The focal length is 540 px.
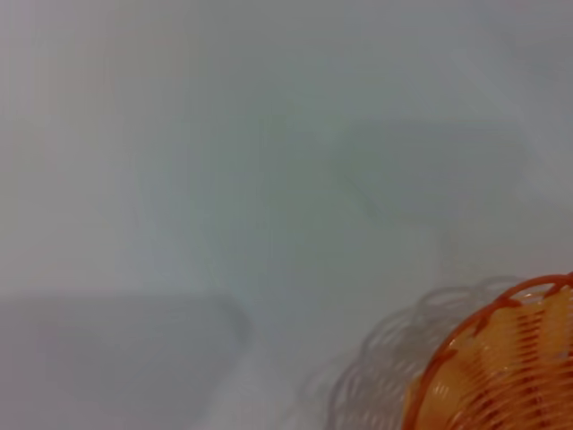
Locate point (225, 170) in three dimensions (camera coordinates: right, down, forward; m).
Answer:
(-0.030, -0.026, 0.300)

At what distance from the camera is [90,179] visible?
0.293 m

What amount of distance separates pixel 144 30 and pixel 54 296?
0.160 metres

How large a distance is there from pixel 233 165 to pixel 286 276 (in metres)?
0.069

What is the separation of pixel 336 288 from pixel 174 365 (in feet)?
0.297

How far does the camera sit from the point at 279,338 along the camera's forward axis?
0.912 ft

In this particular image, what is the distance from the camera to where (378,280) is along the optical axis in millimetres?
289

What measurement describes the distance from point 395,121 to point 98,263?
0.603ft

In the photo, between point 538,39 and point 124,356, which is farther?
point 538,39

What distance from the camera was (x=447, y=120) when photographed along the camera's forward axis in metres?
0.326

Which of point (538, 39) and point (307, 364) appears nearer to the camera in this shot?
point (307, 364)

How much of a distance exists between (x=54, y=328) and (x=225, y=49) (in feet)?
0.594

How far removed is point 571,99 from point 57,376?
0.336 meters

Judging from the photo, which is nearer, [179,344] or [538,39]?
[179,344]

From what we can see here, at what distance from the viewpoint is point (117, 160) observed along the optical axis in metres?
0.298

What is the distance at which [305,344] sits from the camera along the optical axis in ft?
0.913

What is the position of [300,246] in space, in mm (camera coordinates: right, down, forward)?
(11, 16, 290)

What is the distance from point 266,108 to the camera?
12.38 inches

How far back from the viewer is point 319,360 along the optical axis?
278 mm

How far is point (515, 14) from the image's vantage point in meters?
0.367

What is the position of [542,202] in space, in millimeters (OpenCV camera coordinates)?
(150, -8, 315)
